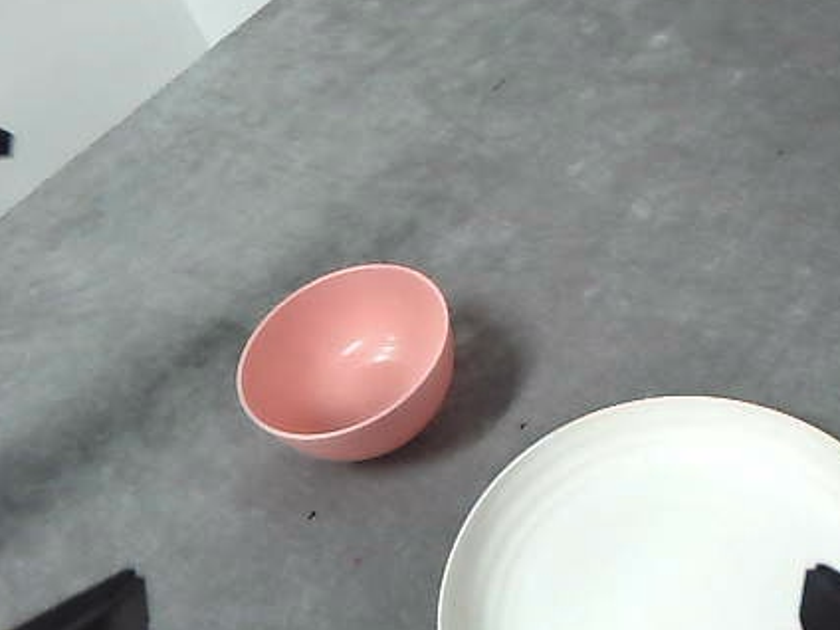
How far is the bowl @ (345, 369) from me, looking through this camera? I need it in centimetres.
53.0 cm

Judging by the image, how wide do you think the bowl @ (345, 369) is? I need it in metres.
0.121 m

